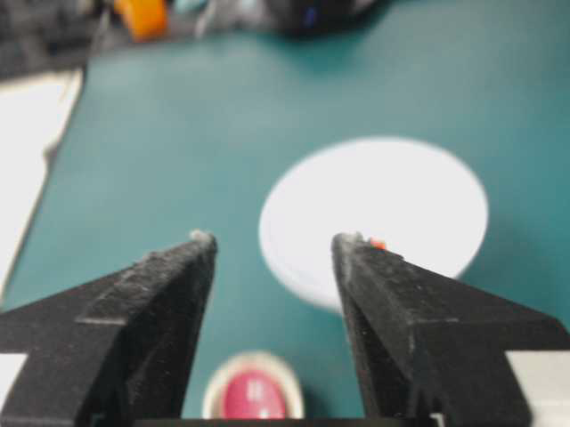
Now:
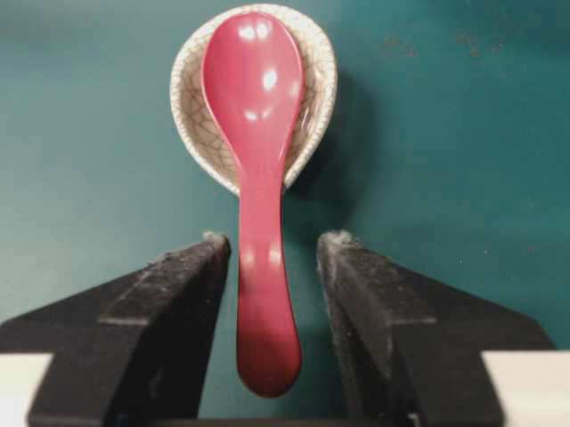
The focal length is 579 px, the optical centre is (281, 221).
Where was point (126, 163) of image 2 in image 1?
out of view
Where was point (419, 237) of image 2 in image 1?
out of view
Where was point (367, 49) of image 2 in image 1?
[322, 376]
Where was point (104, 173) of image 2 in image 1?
out of view
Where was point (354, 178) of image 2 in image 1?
out of view
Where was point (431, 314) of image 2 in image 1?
on the gripper
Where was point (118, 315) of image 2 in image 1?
on the gripper
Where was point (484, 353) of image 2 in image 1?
on the gripper
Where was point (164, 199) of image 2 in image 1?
out of view
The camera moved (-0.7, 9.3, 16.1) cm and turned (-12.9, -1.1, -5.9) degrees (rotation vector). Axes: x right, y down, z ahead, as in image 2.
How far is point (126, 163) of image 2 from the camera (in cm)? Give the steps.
Same point in image 1: out of view, so can't triangulate
Depth ~ 24.0 cm
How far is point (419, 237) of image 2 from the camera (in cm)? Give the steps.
Same point in image 1: out of view, so can't triangulate
Depth ~ 20.1 cm
